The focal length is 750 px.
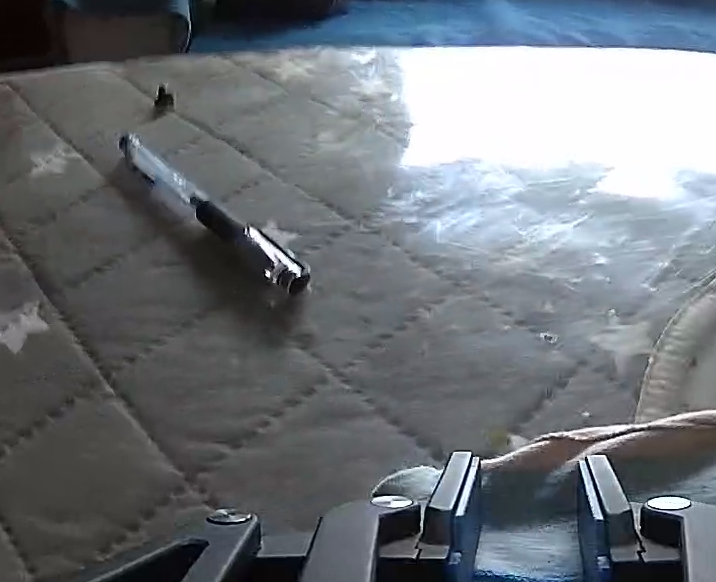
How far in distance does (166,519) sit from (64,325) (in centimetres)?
9.3

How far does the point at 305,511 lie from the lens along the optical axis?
7.32 inches

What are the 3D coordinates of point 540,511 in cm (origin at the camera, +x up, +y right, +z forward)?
(-5.0, 3.9, 15.8)

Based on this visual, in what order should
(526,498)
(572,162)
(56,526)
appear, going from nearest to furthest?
(526,498)
(56,526)
(572,162)

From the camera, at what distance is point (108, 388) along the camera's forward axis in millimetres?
224

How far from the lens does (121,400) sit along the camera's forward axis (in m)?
0.220

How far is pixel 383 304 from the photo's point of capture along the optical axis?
0.797ft

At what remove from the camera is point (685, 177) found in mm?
290

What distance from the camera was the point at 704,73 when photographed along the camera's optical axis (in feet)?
1.218

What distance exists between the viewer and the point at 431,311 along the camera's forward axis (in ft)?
0.784

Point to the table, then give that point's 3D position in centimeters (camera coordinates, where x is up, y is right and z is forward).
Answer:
(124, 370), at (-2.5, -7.6, 23.0)

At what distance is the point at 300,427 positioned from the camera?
0.207 m

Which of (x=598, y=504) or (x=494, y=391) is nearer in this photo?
(x=598, y=504)

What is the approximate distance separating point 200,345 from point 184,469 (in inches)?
1.89

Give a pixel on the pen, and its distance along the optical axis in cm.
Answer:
(214, 215), 27.1 cm

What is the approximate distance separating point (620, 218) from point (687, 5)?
1353mm

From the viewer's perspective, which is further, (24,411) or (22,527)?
(24,411)

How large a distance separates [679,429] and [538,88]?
23.7 cm

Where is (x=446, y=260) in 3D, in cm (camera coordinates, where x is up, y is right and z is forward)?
(1.1, 3.1, 25.8)
